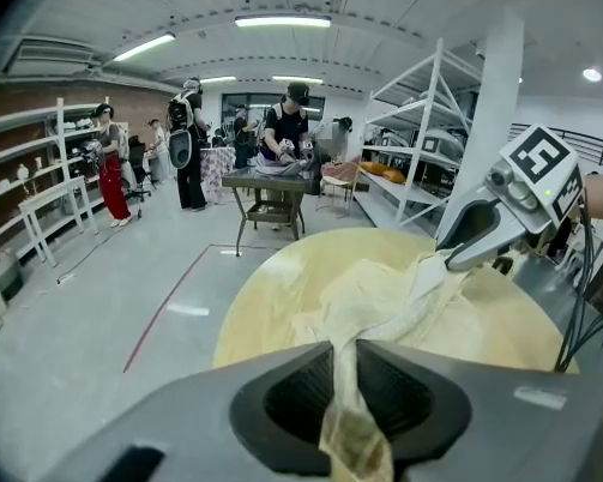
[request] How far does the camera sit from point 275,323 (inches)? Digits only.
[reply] 7.8
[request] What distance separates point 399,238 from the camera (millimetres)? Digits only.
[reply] 409
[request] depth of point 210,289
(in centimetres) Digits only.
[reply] 121.7
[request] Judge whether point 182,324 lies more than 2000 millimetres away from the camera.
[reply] no
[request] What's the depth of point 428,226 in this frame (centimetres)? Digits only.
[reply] 201.8
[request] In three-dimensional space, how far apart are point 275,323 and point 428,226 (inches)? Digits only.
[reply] 98.7
